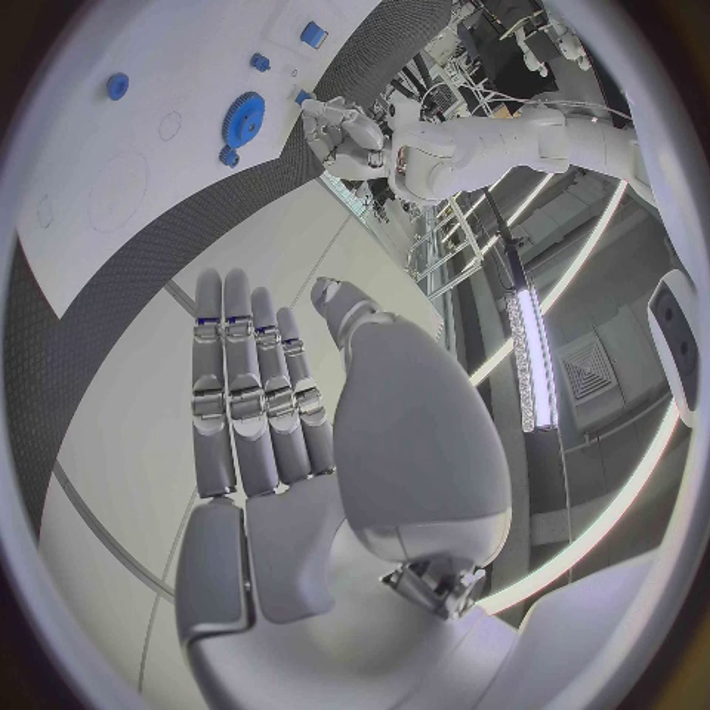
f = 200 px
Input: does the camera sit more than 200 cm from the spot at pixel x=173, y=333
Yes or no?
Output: no
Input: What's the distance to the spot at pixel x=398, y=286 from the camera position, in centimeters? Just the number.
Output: 135
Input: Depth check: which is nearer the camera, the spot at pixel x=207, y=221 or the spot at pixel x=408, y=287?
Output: spot at pixel x=207, y=221
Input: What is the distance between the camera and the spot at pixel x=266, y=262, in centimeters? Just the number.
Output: 114
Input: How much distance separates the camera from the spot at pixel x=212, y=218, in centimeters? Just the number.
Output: 26
